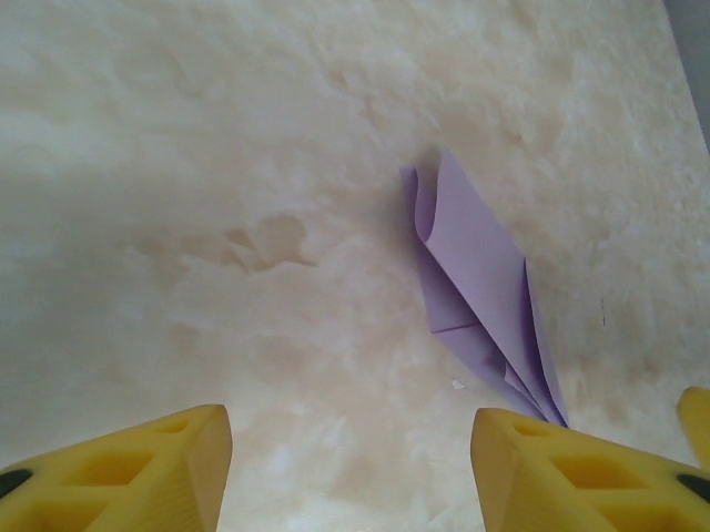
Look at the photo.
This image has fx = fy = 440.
(1) Depth to the point at column 361, row 481, please. (in m)
Solution: Approx. 0.200 m.
(2) Looking at this photo, what's the depth of the point at column 540, row 90 (m)?
Solution: Approx. 0.359 m.
(3) Report the depth value at the point at column 545, row 510. (in m)
Solution: Approx. 0.062 m.
(4) How much distance lies between the point at column 264, row 398 and the point at column 350, row 501, point to point (m)?
Solution: Approx. 0.062 m.
(5) Where along the depth axis is the point at column 458, row 185, counting from the camera (m)?
Solution: Approx. 0.276 m.
(6) I need to know if the point at column 264, row 398 is closer than 0.08 m to the camera. True or false?
Solution: False.
(7) Distance of the point at column 350, row 501 from the lens (m)?
Solution: Approx. 0.195 m.
